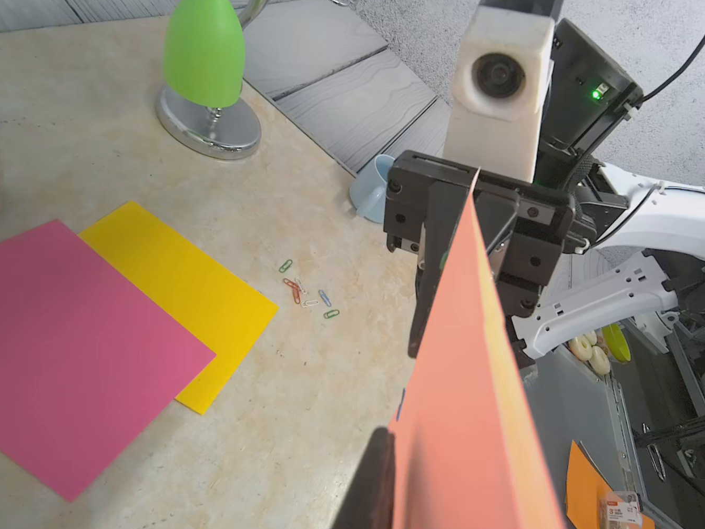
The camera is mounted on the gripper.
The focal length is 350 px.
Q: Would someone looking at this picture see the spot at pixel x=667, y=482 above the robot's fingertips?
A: No.
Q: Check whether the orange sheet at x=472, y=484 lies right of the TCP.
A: Yes.
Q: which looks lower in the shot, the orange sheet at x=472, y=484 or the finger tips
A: The orange sheet at x=472, y=484.
